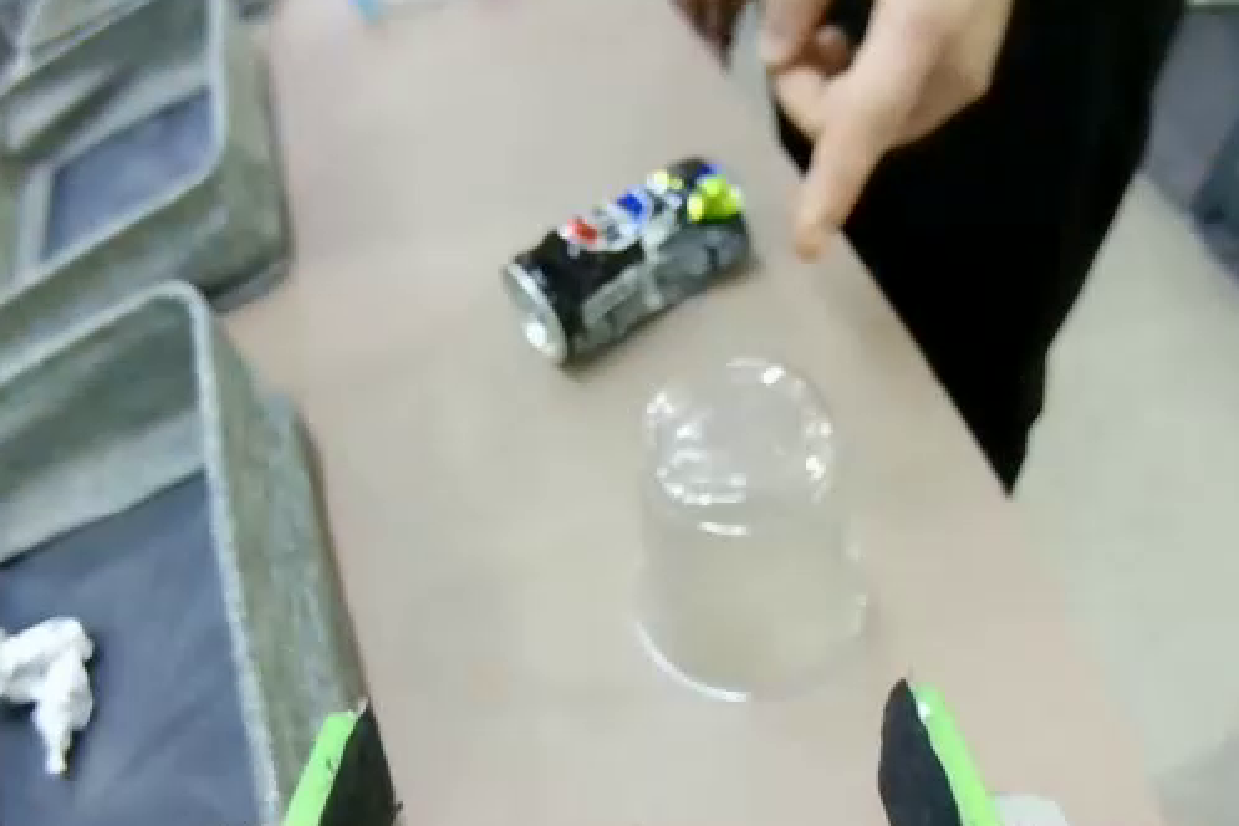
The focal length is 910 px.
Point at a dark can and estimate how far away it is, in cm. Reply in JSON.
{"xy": [655, 245], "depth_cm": 39.6}
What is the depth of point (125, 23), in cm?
56.4
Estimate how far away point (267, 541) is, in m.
0.32
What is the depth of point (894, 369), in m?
0.38
